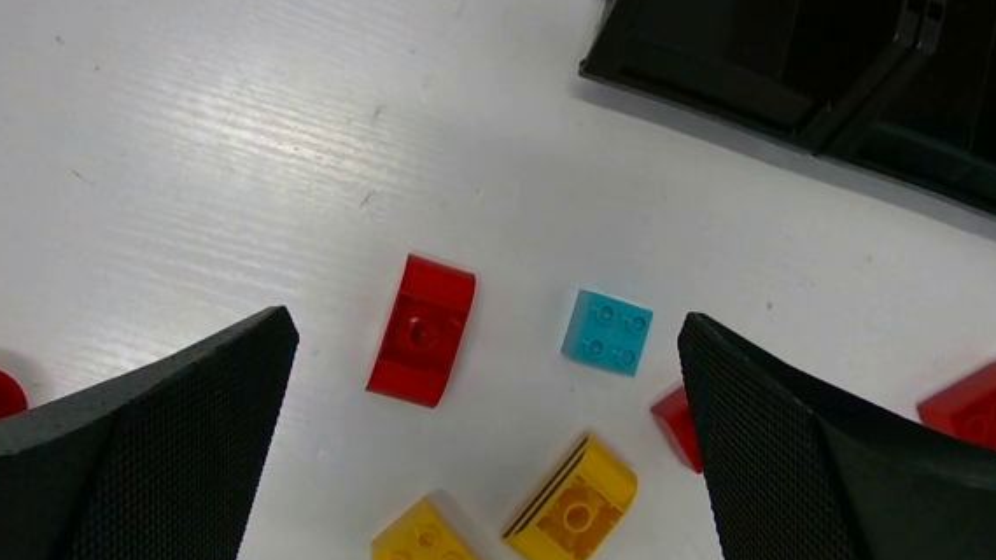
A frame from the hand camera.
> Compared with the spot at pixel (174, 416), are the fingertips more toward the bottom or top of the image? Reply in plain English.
The fingertips are nearer the top of the image than the spot at pixel (174, 416).
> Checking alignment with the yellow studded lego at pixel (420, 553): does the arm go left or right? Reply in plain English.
Should be left.
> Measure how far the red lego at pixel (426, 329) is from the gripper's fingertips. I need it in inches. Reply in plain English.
Something like 5.7 inches.
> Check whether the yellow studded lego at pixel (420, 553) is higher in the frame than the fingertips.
No.
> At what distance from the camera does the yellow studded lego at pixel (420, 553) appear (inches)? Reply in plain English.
11.4 inches.
